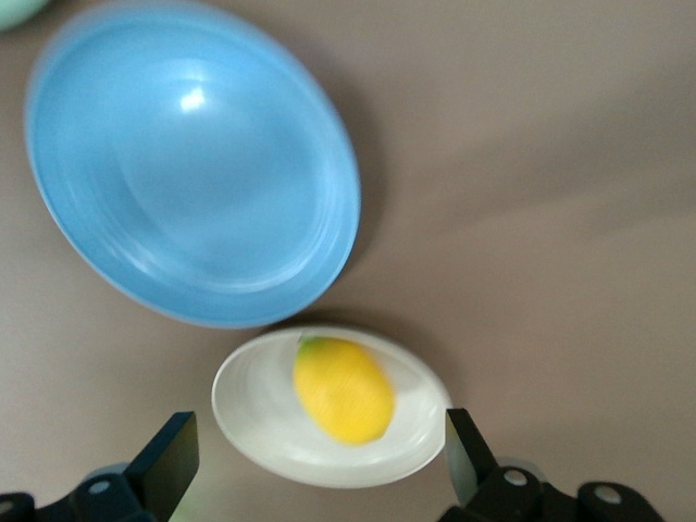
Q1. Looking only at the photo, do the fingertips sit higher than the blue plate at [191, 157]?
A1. no

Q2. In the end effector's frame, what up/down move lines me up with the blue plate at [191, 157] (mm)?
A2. up 112 millimeters

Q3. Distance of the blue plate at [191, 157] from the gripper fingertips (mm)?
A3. 175 millimeters

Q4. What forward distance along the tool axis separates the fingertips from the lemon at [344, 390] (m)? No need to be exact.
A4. 0.13 meters

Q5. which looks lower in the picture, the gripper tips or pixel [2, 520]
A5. pixel [2, 520]

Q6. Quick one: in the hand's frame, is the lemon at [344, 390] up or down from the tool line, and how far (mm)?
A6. down 46 millimeters

